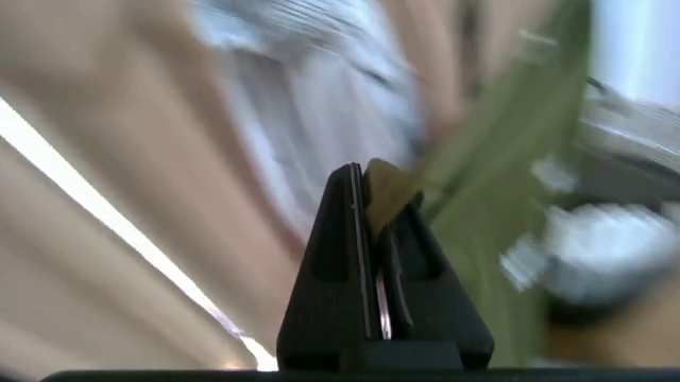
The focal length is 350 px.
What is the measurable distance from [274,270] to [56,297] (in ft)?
1.44

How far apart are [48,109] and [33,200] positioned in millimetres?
158

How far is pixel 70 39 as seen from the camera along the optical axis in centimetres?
48.6

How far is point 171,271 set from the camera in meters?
0.72

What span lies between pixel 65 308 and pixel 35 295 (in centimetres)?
6.4

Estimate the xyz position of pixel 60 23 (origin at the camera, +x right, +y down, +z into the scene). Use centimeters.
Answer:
(-37.2, -22.3, 47.3)

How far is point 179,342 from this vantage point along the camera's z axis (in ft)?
2.99

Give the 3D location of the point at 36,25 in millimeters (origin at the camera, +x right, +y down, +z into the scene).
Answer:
(-392, -214, 461)

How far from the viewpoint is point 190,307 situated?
79.6 cm

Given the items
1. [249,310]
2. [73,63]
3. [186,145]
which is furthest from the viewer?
[249,310]

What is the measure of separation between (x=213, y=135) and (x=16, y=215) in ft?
1.09

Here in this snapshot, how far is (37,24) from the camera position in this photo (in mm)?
462

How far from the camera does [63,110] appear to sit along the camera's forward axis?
1.637 ft

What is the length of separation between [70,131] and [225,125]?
23.4cm

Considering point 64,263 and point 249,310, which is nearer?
point 64,263

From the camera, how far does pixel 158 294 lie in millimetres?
744

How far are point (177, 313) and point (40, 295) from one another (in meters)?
0.26

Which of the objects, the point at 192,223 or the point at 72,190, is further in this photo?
the point at 192,223

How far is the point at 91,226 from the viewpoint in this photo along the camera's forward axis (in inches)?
23.33

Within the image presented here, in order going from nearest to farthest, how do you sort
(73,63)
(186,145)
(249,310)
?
1. (73,63)
2. (186,145)
3. (249,310)

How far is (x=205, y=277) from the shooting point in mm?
781

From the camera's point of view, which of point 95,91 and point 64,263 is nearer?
point 95,91

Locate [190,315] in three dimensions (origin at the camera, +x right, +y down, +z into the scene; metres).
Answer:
(-0.336, 0.292, 0.809)
